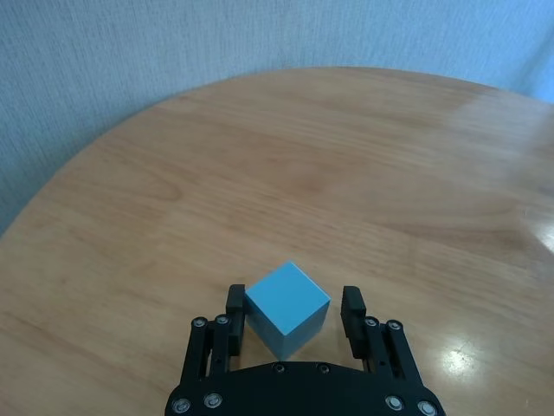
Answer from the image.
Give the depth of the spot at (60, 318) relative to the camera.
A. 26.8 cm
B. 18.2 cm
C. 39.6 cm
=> B
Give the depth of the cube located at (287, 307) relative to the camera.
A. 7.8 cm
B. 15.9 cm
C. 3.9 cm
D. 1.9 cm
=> B
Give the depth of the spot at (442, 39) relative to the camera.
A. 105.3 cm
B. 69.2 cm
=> B
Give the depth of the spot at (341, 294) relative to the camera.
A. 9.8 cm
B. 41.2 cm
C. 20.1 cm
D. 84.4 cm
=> C
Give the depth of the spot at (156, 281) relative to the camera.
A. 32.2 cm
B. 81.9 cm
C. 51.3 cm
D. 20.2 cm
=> D
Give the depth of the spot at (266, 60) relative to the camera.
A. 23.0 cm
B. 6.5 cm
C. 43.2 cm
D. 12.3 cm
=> C
